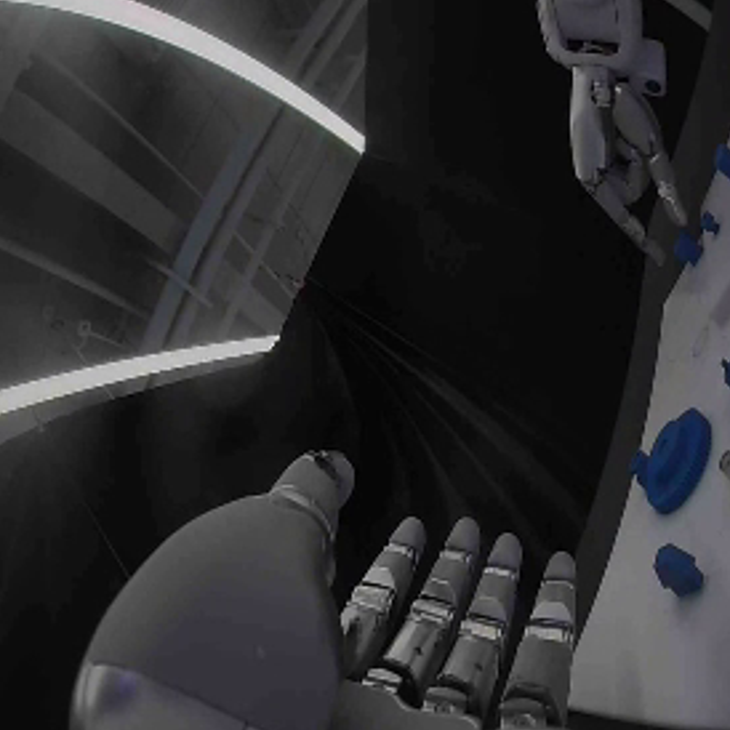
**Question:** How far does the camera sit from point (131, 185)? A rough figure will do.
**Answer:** 2.0 m

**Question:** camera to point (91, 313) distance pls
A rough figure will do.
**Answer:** 2.0 m

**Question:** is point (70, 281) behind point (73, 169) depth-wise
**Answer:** Yes

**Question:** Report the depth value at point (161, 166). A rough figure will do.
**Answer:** 2.1 m

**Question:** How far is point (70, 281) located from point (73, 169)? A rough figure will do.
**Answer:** 0.6 m

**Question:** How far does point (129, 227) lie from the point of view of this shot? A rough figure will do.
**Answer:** 2.1 m

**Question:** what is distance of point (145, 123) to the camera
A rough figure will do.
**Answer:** 1.9 m

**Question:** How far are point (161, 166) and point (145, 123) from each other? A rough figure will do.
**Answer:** 0.3 m

